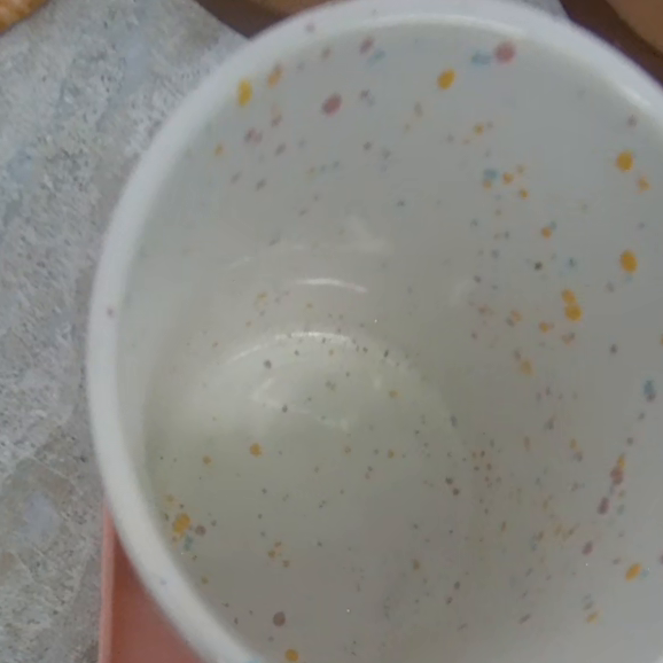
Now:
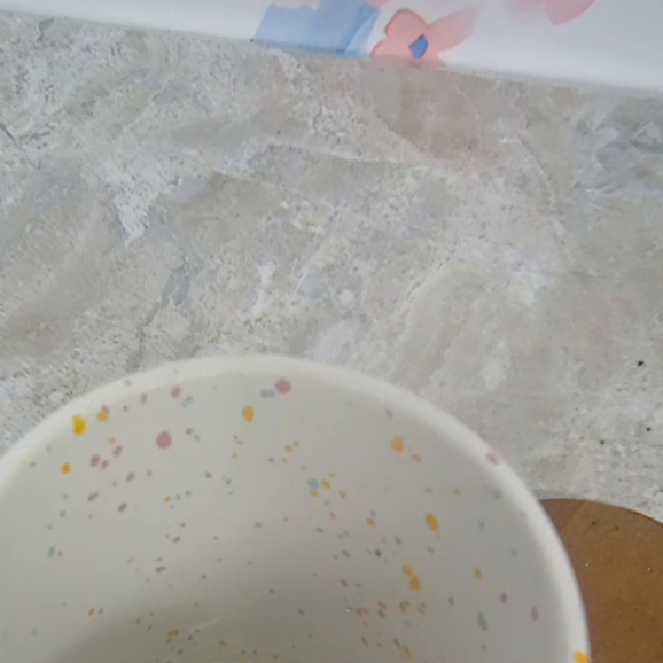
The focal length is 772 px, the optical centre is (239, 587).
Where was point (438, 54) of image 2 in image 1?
out of view
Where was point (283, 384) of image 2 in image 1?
moved
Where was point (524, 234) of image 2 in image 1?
out of view
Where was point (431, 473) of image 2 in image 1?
moved
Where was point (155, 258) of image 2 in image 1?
out of view
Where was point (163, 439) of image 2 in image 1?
moved
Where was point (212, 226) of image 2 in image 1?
out of view
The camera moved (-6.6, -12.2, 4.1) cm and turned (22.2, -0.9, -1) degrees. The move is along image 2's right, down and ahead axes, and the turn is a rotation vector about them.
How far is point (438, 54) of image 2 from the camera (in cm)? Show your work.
In image 1: out of view, so can't triangulate
Estimated depth ≈ 34.7 cm
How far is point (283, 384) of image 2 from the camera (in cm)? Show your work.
In image 1: it moved, so can't triangulate
Estimated depth ≈ 11.0 cm
